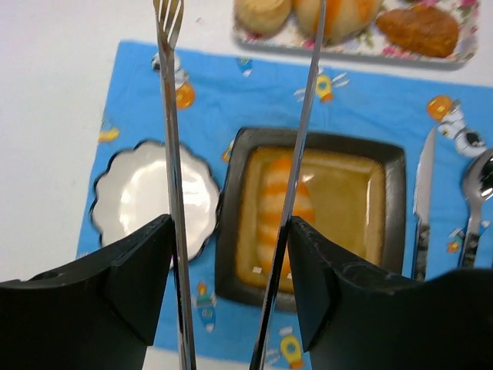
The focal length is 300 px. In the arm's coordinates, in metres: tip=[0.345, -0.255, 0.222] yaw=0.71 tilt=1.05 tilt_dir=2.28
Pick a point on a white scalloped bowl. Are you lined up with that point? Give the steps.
White scalloped bowl: pixel (146, 200)
Where the gripper would land if lowered straight down: (235, 231)
Offset right in the image: about -0.104 m
Offset up in the image: about 0.035 m
Image right, in the arm's axes = (cos(yaw), sin(yaw)) = (cos(0.71), sin(0.71)) = (0.758, 0.652)
Image up, in the arm's axes = (-sin(yaw), cos(yaw)) = (-0.652, 0.758)
Move = offset right * image right + offset up * image up = -0.104 * (0.758, 0.652) + 0.035 * (-0.652, 0.758) = (-0.102, -0.041) m
Goal = tip + move = (0.345, -0.255) + (-0.102, -0.041) = (0.243, -0.296) m
Length of the move = sqrt((-0.102)^2 + (-0.041)^2) = 0.110 m
Lined up (within 0.02 m)? 0.110 >= 0.02, so no
